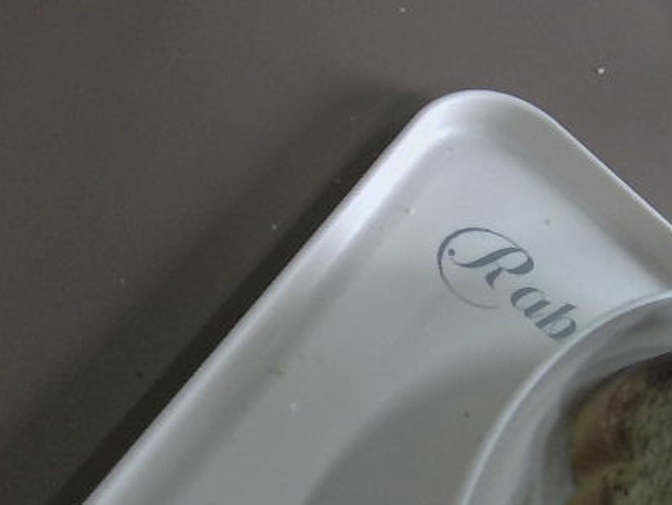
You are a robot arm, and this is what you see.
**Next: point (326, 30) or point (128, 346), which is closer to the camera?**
point (128, 346)

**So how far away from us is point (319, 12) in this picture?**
9.4 in

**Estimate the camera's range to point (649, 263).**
9.5 in

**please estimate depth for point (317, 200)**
8.4 in

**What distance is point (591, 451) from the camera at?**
7.7 in

